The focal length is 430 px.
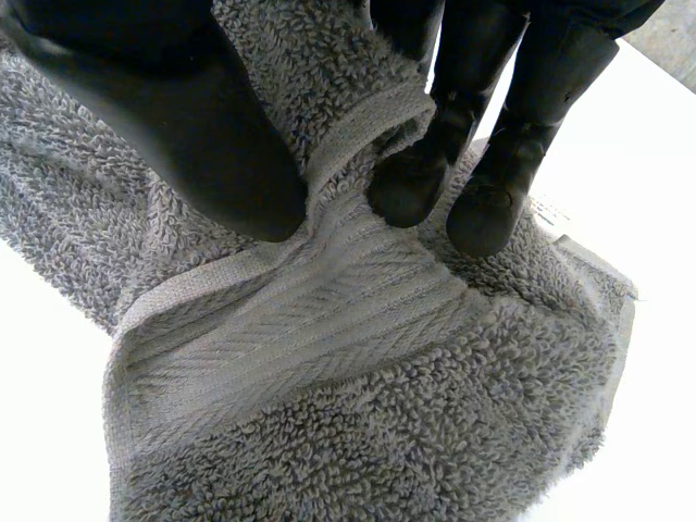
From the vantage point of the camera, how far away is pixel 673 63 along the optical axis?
54.5cm

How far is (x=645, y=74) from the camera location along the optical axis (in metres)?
0.51

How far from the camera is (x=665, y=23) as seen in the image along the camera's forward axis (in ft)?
1.79

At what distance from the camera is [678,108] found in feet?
1.57
